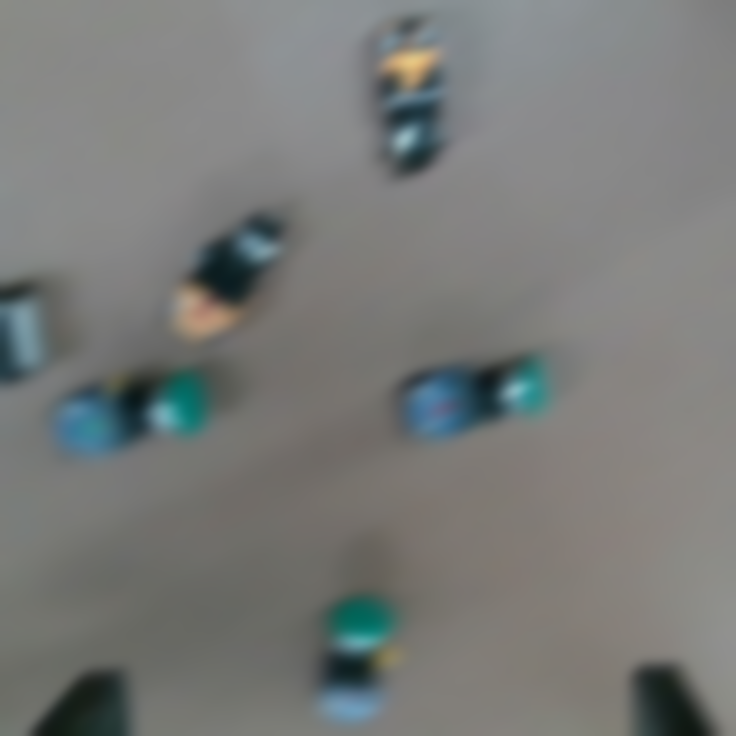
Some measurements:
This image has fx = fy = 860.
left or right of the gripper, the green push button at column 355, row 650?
left
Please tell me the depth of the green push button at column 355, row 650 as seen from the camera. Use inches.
21.5
